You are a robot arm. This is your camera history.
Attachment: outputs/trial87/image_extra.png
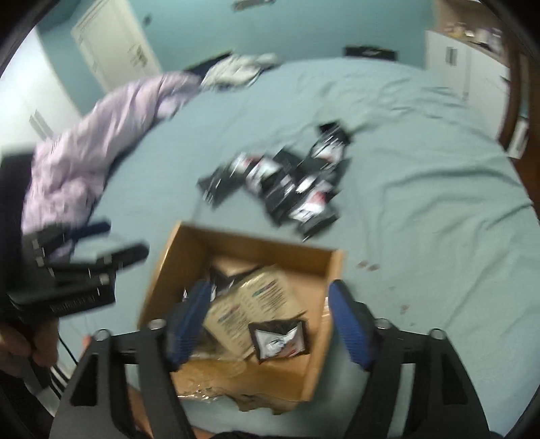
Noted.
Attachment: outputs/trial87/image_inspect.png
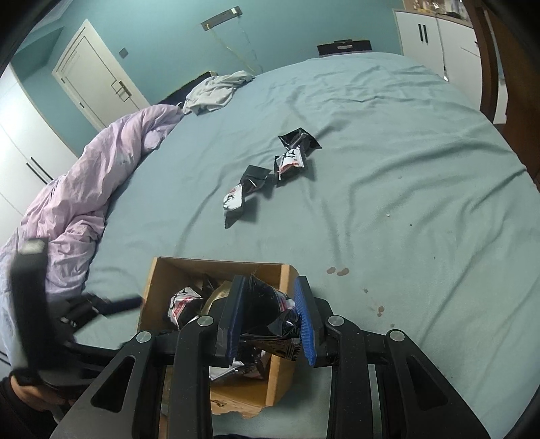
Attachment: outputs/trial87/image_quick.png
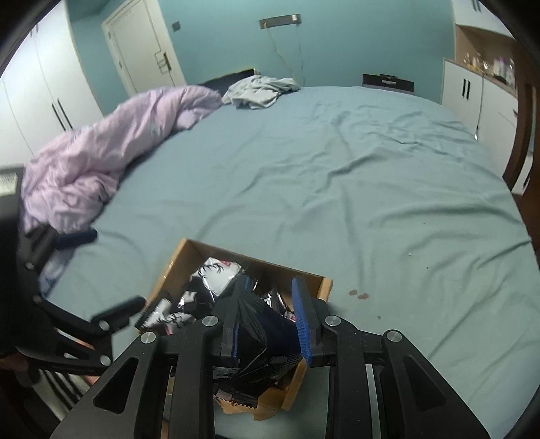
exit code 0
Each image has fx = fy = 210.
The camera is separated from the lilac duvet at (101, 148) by 0.492 m.
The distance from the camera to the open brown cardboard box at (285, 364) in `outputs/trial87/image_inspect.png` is 0.153 m.
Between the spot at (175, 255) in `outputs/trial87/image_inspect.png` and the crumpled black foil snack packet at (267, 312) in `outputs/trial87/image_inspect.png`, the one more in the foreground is the crumpled black foil snack packet at (267, 312) in `outputs/trial87/image_inspect.png`.
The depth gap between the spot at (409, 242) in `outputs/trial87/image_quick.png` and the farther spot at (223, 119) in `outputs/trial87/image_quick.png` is 0.457 m.
